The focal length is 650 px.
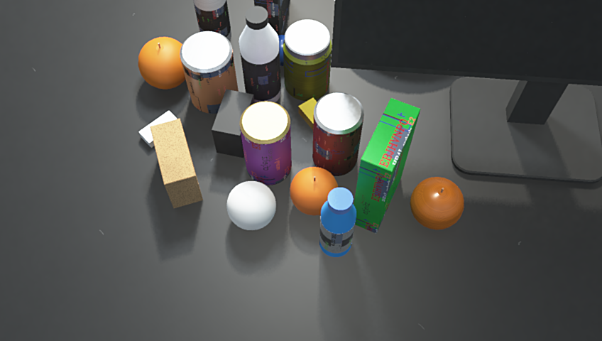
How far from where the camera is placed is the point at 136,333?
828mm

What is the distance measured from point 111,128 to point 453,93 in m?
0.524

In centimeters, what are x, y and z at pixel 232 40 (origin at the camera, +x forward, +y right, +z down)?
(105.9, -11.2, -21.3)

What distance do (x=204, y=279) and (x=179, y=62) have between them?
0.325 m

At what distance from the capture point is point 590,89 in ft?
3.312

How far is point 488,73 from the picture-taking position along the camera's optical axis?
2.815 feet

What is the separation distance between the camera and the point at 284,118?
0.839 metres

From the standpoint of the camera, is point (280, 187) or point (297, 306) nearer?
point (297, 306)

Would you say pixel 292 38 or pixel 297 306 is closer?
pixel 297 306

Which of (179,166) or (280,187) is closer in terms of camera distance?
(179,166)

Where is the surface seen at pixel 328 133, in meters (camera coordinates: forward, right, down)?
(0.837, 0.035, -0.047)

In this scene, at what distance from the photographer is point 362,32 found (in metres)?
0.808

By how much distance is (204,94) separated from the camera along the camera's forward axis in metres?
0.942

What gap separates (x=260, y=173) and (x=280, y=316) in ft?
0.643

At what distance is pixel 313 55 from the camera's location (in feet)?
2.965

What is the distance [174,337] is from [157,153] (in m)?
0.241

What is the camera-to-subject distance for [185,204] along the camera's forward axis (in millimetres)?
912

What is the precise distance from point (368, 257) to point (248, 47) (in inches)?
12.95

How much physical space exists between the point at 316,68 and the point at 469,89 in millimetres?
248

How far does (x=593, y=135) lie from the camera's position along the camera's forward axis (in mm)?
958

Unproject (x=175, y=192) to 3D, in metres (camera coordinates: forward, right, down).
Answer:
(0.876, -0.169, 0.030)
